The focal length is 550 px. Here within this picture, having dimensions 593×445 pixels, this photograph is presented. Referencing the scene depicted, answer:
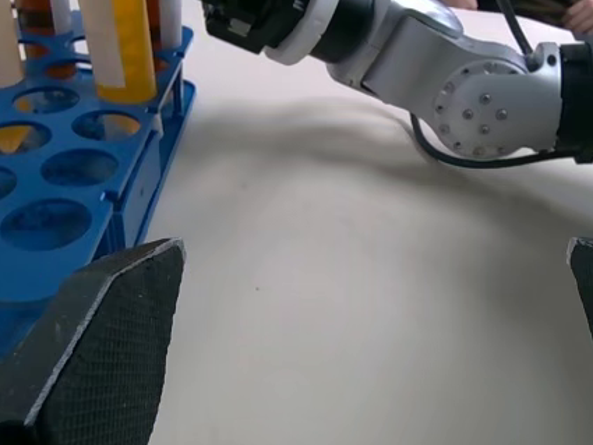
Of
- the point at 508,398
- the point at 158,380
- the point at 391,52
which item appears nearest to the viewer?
the point at 158,380

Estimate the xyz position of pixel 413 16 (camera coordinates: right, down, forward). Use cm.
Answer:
(6.0, -10.5, 26.9)

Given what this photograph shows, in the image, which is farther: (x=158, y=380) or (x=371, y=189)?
(x=371, y=189)

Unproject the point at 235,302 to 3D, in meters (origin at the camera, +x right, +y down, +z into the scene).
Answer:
(-0.026, 0.033, 0.232)

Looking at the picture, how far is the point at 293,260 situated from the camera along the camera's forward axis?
25.7 cm

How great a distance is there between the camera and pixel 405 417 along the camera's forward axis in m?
0.194

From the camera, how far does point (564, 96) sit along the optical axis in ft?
0.885

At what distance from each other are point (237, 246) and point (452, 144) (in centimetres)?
13.6

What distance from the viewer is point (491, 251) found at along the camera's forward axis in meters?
0.270

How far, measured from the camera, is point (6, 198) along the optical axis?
207mm

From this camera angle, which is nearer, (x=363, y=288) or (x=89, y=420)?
(x=89, y=420)

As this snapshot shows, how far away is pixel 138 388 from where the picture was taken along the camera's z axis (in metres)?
0.081

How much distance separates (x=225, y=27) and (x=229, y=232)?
102mm

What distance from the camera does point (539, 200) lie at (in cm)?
30.7

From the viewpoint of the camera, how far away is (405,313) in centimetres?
23.6

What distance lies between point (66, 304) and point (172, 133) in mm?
277

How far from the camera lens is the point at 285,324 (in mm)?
225

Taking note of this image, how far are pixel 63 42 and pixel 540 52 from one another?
26.8 cm

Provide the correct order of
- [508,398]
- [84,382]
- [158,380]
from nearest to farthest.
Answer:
[84,382], [158,380], [508,398]

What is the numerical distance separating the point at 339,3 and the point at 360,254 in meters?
0.124

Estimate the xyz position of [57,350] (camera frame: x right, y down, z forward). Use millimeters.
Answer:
(-27, 14, 62)

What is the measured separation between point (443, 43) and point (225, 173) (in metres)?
0.137

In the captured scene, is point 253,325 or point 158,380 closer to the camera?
point 158,380
